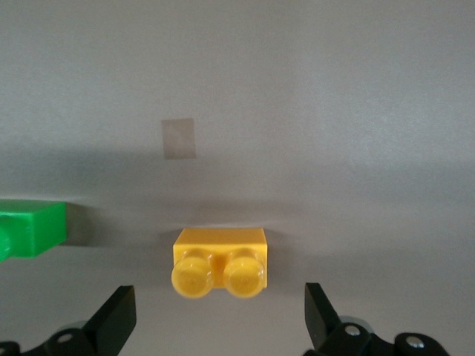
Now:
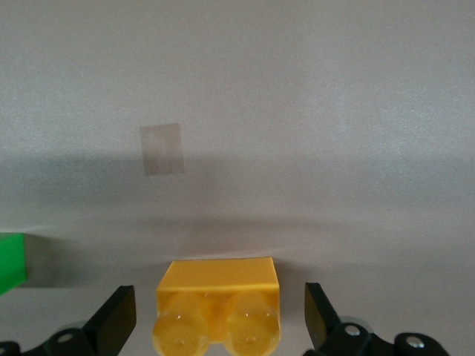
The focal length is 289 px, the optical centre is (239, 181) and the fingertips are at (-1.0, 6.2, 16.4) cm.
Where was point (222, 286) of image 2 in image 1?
[224, 245]
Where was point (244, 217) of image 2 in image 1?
[242, 195]
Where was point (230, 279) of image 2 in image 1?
[229, 241]
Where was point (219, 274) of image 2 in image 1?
[221, 237]
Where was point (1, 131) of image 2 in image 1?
[50, 120]
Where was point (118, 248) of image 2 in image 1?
[141, 216]
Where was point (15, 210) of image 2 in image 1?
[60, 183]
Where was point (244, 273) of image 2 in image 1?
[241, 237]
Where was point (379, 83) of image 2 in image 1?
[353, 92]
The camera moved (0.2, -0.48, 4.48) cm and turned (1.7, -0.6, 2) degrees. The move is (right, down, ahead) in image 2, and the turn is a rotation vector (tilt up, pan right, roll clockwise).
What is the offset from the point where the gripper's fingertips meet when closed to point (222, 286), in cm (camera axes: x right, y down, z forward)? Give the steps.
Same point in image 1: (224, 245)
Lens distortion: small
With the camera's turn undone = (224, 245) rotated by (-1.7, 0.6, -2) degrees = (229, 254)
Shift in y = 254 - 286 = -32 px
Pixels from centre = 254 - 181 = 73 px
Depth = (focal length * move down - pixels from centre * move ahead) / shift = (289 * (-0.48) - 73 * 4.48) / (-32) = (-138.72 - 327.04) / (-32) = -465.76 / (-32) = 14.6 cm
Right of the camera = (x - centre x) * depth / focal length = (222 - 239) * 14.6 / 289 = -0.9 cm
Down from the camera = (y - centre y) * depth / focal length = (286 - 181) * 14.6 / 289 = 5.3 cm
From the fingertips = (right, down, depth) - fingertips = (-0.9, 5.3, 14.6) - (-1.0, 6.2, 16.4) = (0.1, -0.9, -1.8) cm
Is that point where the fingertips would close? maybe
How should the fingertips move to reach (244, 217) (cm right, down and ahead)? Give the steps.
Same point in image 1: (242, 195)
Lens distortion: small
With the camera's turn undone = (242, 195) rotated by (-1.7, 0.6, -2) degrees = (246, 203)
Shift in y = 203 - 217 = -14 px
Pixels from centre = 203 - 181 = 22 px
Depth = (focal length * move down - pixels from centre * move ahead) / shift = (289 * (-0.48) - 22 * 4.48) / (-14) = (-138.72 - 98.56) / (-14) = -237.28 / (-14) = 16.9 cm
Right of the camera = (x - centre x) * depth / focal length = (244 - 239) * 16.9 / 289 = 0.3 cm
Down from the camera = (y - centre y) * depth / focal length = (217 - 181) * 16.9 / 289 = 2.1 cm
From the fingertips = (right, down, depth) - fingertips = (0.3, 2.1, 16.9) - (-1.0, 6.2, 16.4) = (1.3, -4.1, 0.5) cm
Is that point where the fingertips would close? no
